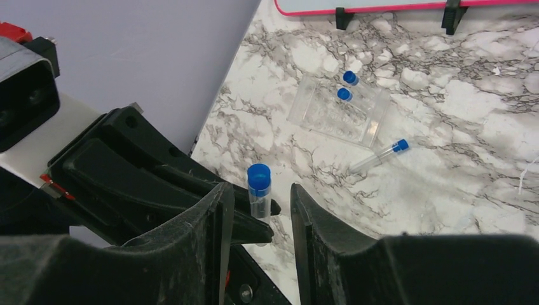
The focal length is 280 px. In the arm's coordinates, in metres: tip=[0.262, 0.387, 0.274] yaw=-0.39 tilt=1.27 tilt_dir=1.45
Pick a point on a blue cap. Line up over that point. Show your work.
Blue cap: at (259, 173)
Where the gripper would land: (261, 189)
Offset right in the picture ~ 0.000 m
Offset up in the picture ~ 0.009 m
Picture right, in the arm's axes = (cos(yaw), sin(yaw)) = (cos(-0.39), sin(-0.39)) = (0.925, -0.380)
Picture up, in the arm's axes = (-sin(yaw), cos(yaw)) = (0.380, 0.925)
Move = offset right * picture right + offset up * picture up = 0.000 * (0.925, -0.380) + 0.009 * (0.380, 0.925) = (0.003, 0.008) m
New position = tip + move = (0.262, 0.387) + (0.003, 0.008) = (0.265, 0.395) m
Length of the move = sqrt(0.003**2 + 0.008**2) = 0.009 m
Lined up already (within 0.02 m)? 0.009 < 0.02, so yes
